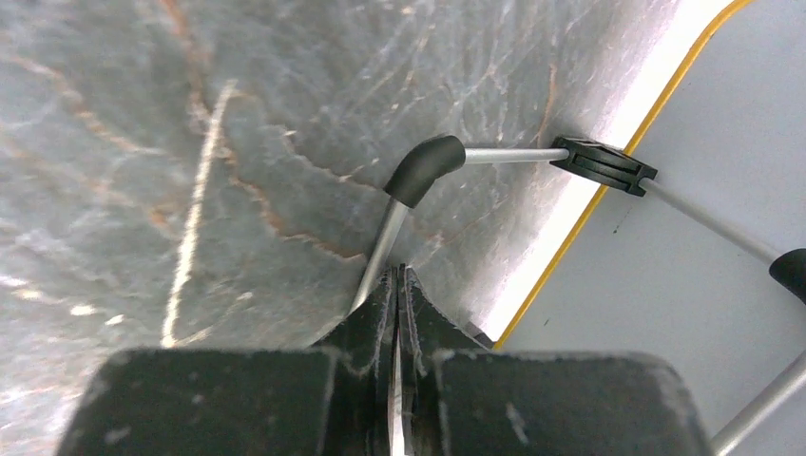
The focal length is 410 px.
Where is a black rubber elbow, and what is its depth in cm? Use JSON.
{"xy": [434, 159], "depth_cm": 11.9}
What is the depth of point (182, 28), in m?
0.06
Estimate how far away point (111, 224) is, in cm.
7.1
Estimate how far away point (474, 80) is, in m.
0.12
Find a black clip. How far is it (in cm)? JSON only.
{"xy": [597, 161], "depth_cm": 19.2}
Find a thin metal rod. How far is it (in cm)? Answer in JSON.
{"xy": [676, 199], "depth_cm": 20.9}
